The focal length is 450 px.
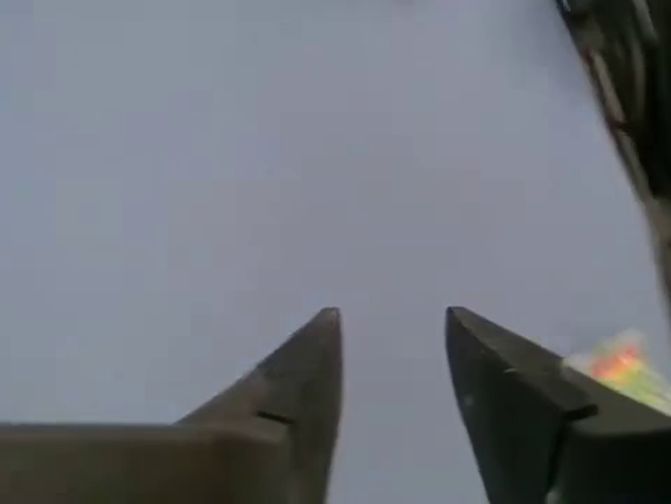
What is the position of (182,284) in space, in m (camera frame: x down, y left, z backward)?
(0.015, 0.072, -0.215)

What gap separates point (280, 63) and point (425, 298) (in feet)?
0.488

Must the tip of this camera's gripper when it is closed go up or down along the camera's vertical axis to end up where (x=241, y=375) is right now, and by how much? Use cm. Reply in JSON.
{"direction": "down", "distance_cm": 3.6}

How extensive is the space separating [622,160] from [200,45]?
0.817 feet

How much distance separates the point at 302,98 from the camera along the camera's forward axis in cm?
24.6

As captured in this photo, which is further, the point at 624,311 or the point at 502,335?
the point at 624,311

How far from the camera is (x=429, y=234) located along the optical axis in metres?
0.234

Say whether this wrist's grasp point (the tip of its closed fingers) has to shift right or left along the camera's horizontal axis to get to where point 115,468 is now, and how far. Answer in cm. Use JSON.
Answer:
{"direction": "left", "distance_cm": 3.1}

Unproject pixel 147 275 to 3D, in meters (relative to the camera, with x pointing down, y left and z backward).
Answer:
(0.011, 0.088, -0.214)

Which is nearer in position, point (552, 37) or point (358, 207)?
point (358, 207)

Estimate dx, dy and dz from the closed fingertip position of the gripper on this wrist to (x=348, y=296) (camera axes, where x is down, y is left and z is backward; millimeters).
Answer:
(1, 7, -113)

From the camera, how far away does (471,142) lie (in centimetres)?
25.1

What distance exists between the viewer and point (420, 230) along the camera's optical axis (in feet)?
0.769

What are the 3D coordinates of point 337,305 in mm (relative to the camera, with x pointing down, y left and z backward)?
(26, -1, -220)

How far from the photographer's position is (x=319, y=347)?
8.1 centimetres

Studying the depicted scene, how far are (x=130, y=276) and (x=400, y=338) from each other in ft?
0.428

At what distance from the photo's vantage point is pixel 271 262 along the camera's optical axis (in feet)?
0.728

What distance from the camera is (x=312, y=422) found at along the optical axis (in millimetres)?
74

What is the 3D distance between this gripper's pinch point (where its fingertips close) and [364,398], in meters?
0.113

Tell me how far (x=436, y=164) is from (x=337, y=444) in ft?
0.494

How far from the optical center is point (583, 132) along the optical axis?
0.261 m

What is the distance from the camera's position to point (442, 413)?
213mm

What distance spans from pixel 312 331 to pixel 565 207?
21.0 centimetres

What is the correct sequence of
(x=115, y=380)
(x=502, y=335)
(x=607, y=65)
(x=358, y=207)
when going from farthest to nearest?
1. (x=607, y=65)
2. (x=358, y=207)
3. (x=115, y=380)
4. (x=502, y=335)

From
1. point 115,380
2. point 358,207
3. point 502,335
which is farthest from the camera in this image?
point 358,207

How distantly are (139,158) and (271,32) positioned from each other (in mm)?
101

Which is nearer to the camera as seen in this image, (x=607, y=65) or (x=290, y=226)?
(x=290, y=226)
